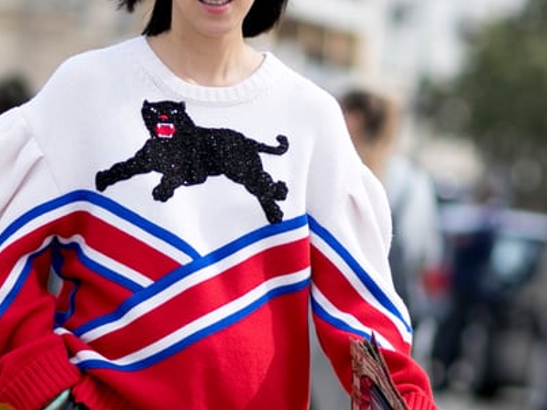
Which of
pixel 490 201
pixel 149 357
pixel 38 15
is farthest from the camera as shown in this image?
pixel 38 15

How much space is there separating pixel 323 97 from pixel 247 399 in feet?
1.96

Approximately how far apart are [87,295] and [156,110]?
344 millimetres

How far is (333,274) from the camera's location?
438 cm

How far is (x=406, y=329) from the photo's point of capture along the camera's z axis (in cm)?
439

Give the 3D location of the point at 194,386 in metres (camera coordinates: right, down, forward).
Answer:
(-0.13, 0.30, 4.21)

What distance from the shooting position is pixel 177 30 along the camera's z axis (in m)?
4.46

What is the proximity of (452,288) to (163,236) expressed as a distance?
18304 mm

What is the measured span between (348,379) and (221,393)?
0.92 feet

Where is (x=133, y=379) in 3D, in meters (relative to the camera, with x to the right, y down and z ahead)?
(-0.23, 0.29, 4.19)

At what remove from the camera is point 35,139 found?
4.36 meters

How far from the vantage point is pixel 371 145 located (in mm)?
9579

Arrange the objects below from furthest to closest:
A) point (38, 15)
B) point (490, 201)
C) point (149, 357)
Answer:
point (38, 15), point (490, 201), point (149, 357)

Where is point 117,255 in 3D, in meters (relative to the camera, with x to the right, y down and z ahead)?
(-0.26, 0.09, 4.26)

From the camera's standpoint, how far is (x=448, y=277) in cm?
2283

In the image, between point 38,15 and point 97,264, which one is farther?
point 38,15

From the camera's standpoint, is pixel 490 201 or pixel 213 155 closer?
pixel 213 155

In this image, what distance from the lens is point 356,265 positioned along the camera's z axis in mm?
4386

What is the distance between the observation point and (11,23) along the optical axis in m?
54.1

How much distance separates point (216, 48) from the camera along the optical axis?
4434 mm

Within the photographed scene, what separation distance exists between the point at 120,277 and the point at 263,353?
0.90ft

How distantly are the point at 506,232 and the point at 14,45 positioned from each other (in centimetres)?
3057

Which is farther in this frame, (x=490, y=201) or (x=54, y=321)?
(x=490, y=201)
